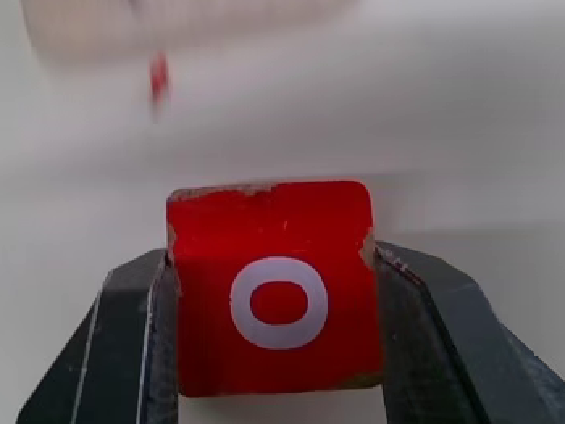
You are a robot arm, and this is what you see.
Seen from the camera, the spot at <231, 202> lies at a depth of 4 inches.
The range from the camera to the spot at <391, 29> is 4 inches.
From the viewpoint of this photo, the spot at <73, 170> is 4 inches away.
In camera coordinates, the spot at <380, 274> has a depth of 4 inches.
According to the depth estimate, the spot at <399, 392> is 3 inches from the camera.
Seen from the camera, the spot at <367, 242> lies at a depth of 4 inches.
